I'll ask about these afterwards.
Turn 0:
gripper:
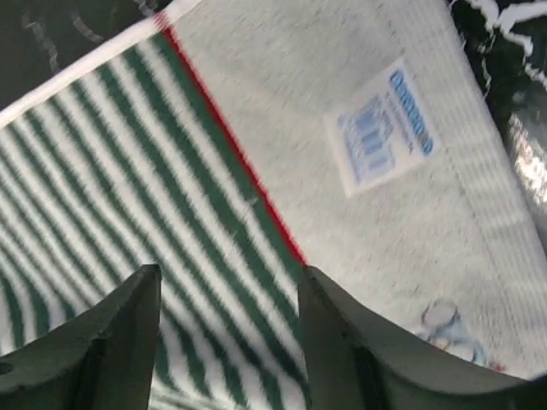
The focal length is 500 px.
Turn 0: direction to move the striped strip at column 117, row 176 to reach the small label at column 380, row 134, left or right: right
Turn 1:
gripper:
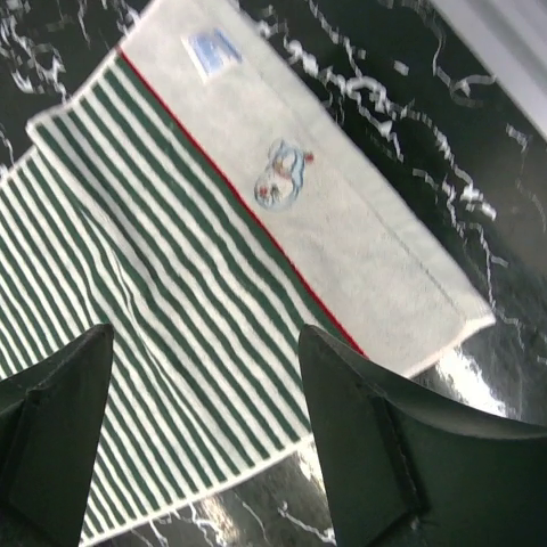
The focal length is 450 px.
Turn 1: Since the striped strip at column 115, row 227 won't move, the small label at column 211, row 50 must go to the left in the image to meet it.
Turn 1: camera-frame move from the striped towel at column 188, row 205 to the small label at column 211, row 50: 2 cm to the right, 12 cm up and 3 cm back
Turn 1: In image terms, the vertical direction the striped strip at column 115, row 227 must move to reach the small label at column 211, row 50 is up.
